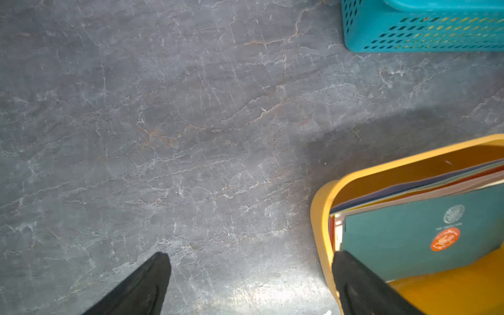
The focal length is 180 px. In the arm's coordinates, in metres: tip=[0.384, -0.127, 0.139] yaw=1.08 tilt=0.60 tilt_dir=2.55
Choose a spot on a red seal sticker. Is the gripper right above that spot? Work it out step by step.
Red seal sticker: at (447, 237)
Where the gripper would land: (243, 214)
Error right in the image ~ 0.217 m
Error up in the image ~ -0.018 m
Image right, in the arm's axes = (cos(yaw), sin(yaw)) = (cos(1.08), sin(1.08)) = (0.471, 0.882)
Image up, in the arm's axes = (-sin(yaw), cos(yaw)) = (-0.882, 0.471)
Move = error right * image right + error up * image up = 0.217 * (0.471, 0.882) + (-0.018) * (-0.882, 0.471) = (0.118, 0.183) m
Goal = tip + move = (0.384, -0.127) + (0.118, 0.183) = (0.502, 0.056) m
Distance to move = sqrt(0.118**2 + 0.183**2) = 0.218 m
Lined up (within 0.02 m)? 0.218 >= 0.02, so no
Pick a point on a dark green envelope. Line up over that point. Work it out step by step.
Dark green envelope: at (389, 236)
Where the gripper would land: (243, 214)
Error right in the image ~ 0.149 m
Error up in the image ~ -0.014 m
Image right, in the arm's axes = (cos(yaw), sin(yaw)) = (cos(1.08), sin(1.08)) = (0.471, 0.882)
Image up, in the arm's axes = (-sin(yaw), cos(yaw)) = (-0.882, 0.471)
Move = error right * image right + error up * image up = 0.149 * (0.471, 0.882) + (-0.014) * (-0.882, 0.471) = (0.083, 0.125) m
Goal = tip + move = (0.384, -0.127) + (0.083, 0.125) = (0.467, -0.002) m
Distance to move = sqrt(0.083**2 + 0.125**2) = 0.150 m
Already lined up (within 0.02 m)? 0.150 >= 0.02, so no
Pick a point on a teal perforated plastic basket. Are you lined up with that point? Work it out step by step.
Teal perforated plastic basket: at (384, 25)
Where the gripper would land: (243, 214)
Error right in the image ~ 0.146 m
Error up in the image ~ 0.191 m
Image right, in the arm's axes = (cos(yaw), sin(yaw)) = (cos(1.08), sin(1.08)) = (0.471, 0.882)
Image up, in the arm's axes = (-sin(yaw), cos(yaw)) = (-0.882, 0.471)
Move = error right * image right + error up * image up = 0.146 * (0.471, 0.882) + 0.191 * (-0.882, 0.471) = (-0.100, 0.219) m
Goal = tip + move = (0.384, -0.127) + (-0.100, 0.219) = (0.284, 0.092) m
Distance to move = sqrt((-0.100)**2 + 0.219**2) = 0.241 m
Lined up (within 0.02 m)? 0.241 >= 0.02, so no
